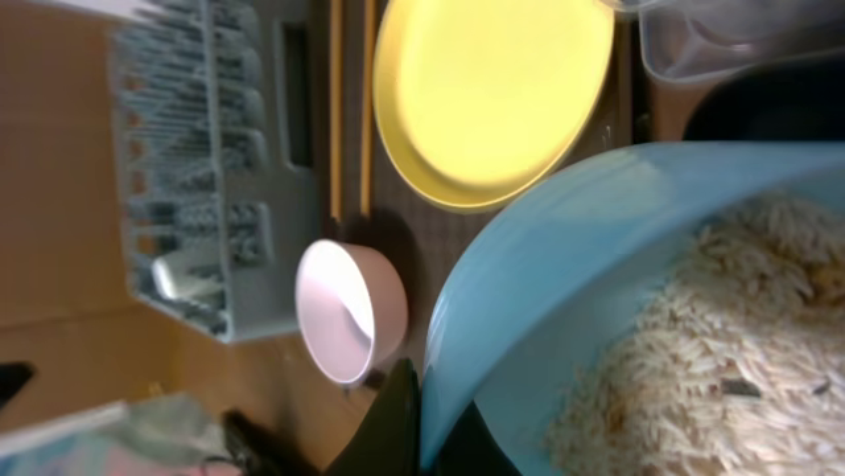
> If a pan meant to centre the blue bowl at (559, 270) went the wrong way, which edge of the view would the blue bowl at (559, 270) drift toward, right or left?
Right.
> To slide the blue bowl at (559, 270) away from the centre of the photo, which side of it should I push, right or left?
Left.
